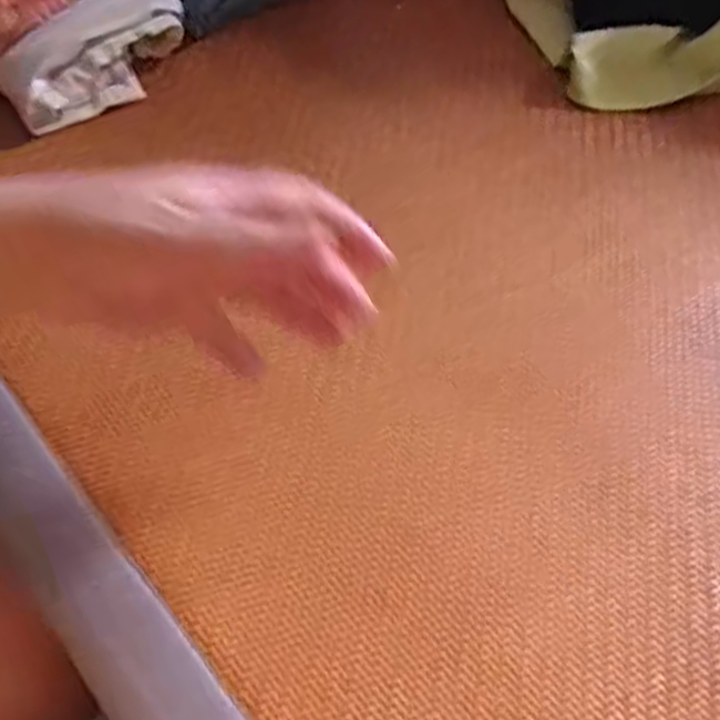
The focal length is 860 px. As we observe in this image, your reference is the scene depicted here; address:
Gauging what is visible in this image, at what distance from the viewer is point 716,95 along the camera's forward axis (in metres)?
0.60

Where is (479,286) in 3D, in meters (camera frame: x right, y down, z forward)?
(0.066, -0.040, 0.485)

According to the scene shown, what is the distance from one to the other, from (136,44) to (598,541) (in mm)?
416

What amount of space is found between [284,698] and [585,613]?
13.7cm

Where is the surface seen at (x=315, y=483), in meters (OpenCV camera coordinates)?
(-0.021, 0.059, 0.409)

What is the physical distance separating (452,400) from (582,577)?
0.358 ft

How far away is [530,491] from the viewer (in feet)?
1.36

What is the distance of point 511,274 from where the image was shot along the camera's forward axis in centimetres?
49.3

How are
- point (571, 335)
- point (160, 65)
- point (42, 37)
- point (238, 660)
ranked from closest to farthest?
point (238, 660) < point (571, 335) < point (42, 37) < point (160, 65)

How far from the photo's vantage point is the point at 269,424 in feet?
1.41

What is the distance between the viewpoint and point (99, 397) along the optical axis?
1.393ft

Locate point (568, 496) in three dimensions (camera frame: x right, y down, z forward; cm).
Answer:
(10.0, 6.6, 41.1)

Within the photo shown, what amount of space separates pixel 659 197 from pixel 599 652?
0.30 metres

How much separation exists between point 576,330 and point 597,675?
0.19 m

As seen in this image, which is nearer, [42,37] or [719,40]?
[42,37]

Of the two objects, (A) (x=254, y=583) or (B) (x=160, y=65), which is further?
(B) (x=160, y=65)

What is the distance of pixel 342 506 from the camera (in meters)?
0.40

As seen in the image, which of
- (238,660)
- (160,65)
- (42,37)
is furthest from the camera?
(160,65)

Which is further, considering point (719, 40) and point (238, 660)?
point (719, 40)

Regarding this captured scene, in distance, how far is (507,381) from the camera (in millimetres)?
450

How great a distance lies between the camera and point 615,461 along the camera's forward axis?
1.386ft

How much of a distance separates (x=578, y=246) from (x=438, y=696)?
0.28 metres

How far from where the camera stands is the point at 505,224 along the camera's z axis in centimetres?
51.4
